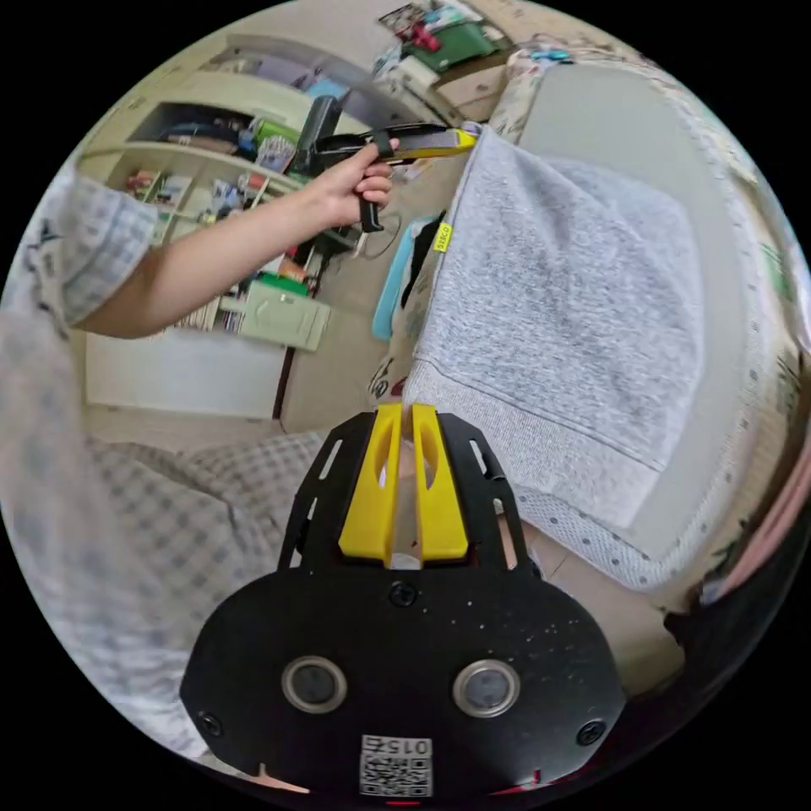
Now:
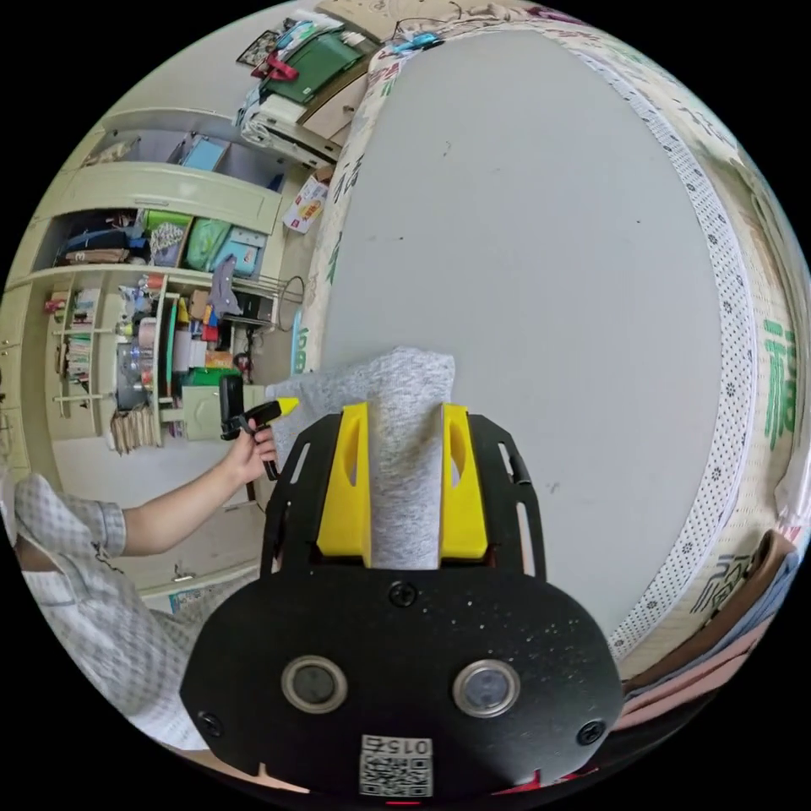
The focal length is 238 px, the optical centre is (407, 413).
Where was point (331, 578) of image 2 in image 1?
on the gripper
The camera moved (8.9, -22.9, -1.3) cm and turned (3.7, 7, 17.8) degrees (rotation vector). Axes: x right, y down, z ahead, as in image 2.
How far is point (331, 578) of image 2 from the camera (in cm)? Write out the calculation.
In image 1: it moves with the camera, so can't triangulate
Depth by eye ≈ 4.7 cm
